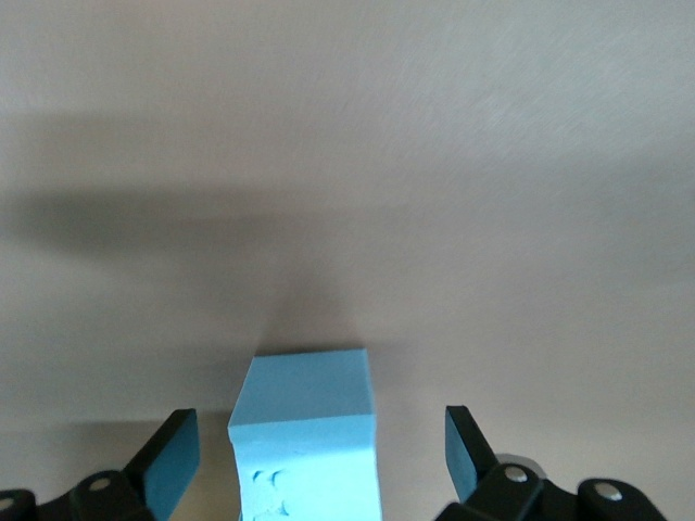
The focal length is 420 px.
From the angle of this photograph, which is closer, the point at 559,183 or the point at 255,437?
the point at 255,437

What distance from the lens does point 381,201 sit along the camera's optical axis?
0.657ft

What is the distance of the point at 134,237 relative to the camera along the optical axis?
201mm

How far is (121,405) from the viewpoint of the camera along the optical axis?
0.224 metres

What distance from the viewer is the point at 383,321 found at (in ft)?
0.708

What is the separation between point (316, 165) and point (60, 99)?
0.117 metres

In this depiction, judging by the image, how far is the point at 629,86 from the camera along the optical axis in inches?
7.54

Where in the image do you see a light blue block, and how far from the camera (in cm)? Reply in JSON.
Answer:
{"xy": [310, 435], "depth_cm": 16.0}

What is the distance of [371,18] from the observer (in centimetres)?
18.0

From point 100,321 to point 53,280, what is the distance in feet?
0.097

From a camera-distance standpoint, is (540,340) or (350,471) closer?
(350,471)

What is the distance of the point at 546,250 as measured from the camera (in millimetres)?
210

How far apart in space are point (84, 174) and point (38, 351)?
0.097 m

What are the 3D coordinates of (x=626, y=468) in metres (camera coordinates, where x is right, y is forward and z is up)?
(0.163, 0.246, -0.122)

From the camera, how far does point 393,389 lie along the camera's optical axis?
0.743ft

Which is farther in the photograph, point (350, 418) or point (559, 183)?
point (559, 183)

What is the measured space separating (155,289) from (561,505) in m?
0.188

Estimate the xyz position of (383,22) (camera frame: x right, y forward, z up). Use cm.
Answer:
(1.5, 18.1, 10.4)
